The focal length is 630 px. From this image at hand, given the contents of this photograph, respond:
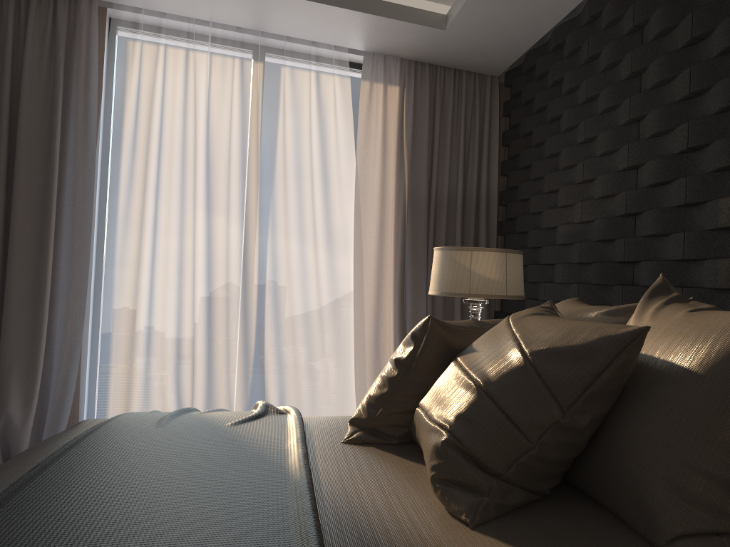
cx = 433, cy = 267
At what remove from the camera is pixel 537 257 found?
3.61 metres

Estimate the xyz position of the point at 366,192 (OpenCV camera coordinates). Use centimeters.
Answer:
(-42, -47, 394)

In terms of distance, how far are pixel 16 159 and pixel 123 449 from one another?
7.58ft

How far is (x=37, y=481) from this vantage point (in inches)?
51.8

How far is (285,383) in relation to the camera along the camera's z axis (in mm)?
3772

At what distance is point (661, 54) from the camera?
2490 mm

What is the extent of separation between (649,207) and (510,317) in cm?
118

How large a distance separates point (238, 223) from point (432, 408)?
8.67ft

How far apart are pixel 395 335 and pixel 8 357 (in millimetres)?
2064

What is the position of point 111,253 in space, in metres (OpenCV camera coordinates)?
(-1.76, -0.07, 3.42)

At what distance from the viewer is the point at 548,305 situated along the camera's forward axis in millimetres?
1771

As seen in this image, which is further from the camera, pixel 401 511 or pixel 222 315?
pixel 222 315

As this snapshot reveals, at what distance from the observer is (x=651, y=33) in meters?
2.53

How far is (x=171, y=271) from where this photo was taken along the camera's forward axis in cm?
354

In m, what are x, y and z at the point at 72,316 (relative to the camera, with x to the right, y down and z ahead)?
(-1.88, 0.26, 3.26)

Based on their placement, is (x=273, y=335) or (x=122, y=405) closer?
(x=122, y=405)

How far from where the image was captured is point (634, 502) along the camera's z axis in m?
1.17

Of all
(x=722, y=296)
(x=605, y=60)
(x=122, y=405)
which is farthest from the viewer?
(x=122, y=405)

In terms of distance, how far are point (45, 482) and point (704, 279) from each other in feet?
6.49

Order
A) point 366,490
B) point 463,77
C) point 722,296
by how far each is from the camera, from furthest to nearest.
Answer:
point 463,77 → point 722,296 → point 366,490

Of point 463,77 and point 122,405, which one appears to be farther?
point 463,77

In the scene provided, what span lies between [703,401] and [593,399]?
21cm

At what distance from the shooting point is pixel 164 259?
350cm
